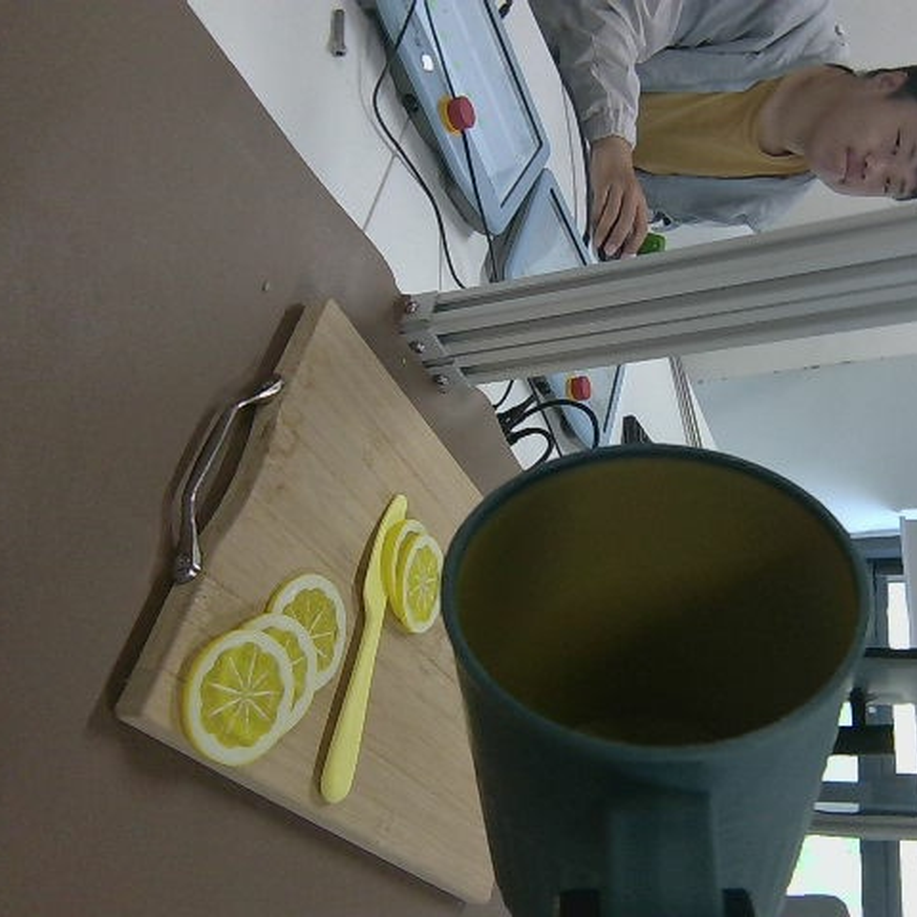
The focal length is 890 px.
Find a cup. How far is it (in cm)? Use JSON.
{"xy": [656, 606], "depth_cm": 21.2}
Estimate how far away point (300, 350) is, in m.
0.466
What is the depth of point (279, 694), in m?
0.410
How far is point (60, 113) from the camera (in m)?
0.361
